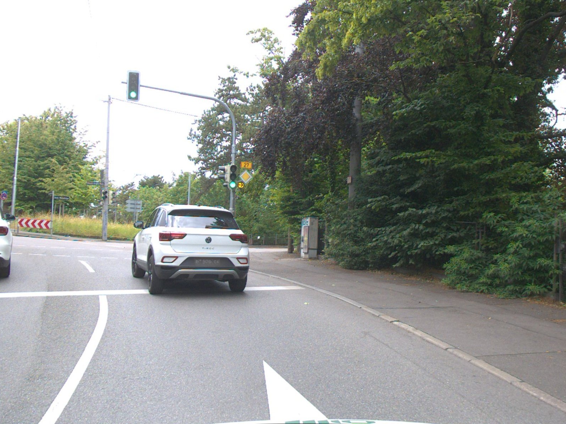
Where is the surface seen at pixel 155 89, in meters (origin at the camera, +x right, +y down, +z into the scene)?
(-4.51, -4.13, 20.38)

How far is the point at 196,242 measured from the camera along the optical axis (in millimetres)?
9436

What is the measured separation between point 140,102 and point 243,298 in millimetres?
12097

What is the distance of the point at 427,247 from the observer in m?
12.5

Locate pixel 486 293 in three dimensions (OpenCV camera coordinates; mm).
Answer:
(3921, 1503, 10884)

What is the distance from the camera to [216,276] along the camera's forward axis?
31.3ft

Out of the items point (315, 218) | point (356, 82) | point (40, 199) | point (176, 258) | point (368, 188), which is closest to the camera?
point (176, 258)

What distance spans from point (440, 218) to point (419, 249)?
2.65ft

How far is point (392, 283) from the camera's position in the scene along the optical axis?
487 inches

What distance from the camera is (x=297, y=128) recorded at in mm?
15380

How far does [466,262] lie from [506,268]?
1174 mm

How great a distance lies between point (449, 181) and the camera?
43.3ft

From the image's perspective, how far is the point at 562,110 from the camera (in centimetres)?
2219

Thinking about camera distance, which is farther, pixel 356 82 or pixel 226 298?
pixel 356 82

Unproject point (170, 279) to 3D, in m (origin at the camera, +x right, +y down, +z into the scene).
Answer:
(-1.84, 1.05, 9.40)

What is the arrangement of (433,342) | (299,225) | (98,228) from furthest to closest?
(98,228) → (299,225) → (433,342)

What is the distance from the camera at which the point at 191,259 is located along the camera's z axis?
9.38m

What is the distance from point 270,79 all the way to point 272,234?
38.4m

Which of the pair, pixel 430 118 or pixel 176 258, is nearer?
pixel 176 258

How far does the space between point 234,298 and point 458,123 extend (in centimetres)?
579

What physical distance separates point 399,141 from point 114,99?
2715cm

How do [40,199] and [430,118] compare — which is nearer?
[430,118]

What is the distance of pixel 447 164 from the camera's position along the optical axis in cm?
1258
